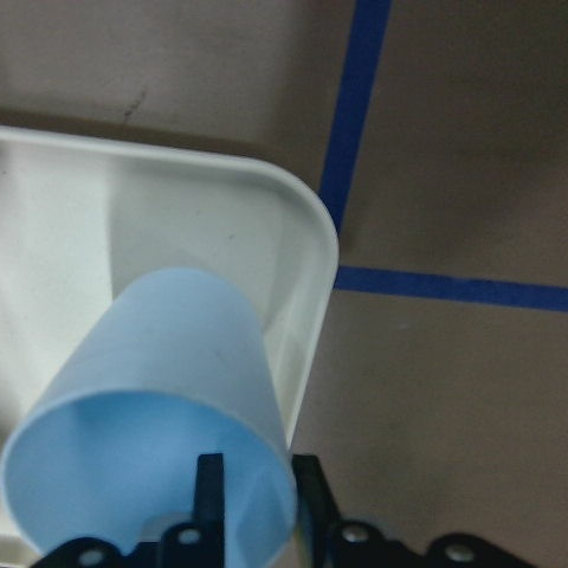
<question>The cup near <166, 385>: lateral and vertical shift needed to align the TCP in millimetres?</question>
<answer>Left: 25 mm, up: 39 mm.</answer>
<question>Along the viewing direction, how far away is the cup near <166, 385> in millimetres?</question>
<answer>123 mm.</answer>
